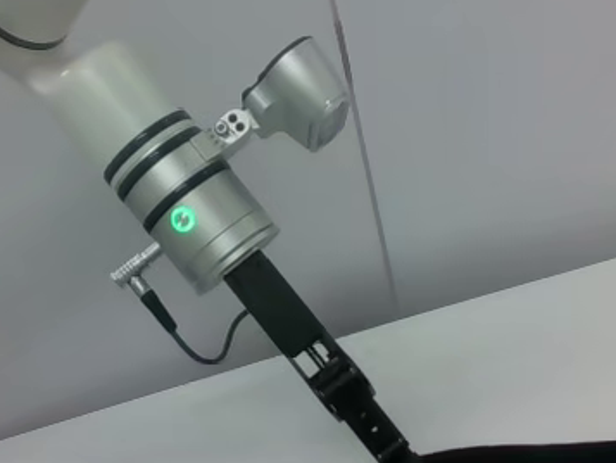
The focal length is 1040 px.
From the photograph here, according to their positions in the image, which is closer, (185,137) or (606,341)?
(185,137)

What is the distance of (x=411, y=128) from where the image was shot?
31.83 inches

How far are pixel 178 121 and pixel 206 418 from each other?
26.7cm

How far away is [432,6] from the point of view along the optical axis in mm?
776

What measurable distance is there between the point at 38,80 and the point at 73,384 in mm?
337

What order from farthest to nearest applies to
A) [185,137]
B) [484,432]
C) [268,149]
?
1. [268,149]
2. [484,432]
3. [185,137]

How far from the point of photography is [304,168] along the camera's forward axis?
803 millimetres

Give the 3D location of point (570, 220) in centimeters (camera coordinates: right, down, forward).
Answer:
(20.8, -0.9, 86.0)

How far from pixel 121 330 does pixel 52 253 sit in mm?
83

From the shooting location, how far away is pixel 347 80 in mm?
784

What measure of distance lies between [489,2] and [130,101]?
0.361m

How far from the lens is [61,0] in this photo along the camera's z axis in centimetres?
51.5

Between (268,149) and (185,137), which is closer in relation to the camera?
(185,137)

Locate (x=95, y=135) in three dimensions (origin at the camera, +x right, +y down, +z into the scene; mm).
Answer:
(-106, -48, 515)

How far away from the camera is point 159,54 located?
74.6 centimetres

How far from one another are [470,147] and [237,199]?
35.1cm

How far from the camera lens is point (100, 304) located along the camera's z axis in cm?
78.5

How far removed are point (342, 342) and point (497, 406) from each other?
16.1 centimetres

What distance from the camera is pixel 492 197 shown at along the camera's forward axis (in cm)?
84.2

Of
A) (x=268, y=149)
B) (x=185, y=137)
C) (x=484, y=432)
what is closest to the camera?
(x=185, y=137)

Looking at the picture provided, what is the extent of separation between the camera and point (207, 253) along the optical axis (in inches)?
19.82

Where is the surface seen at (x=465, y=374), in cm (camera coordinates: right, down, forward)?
(10.2, 9.3, 69.2)

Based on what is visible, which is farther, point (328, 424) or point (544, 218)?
point (544, 218)
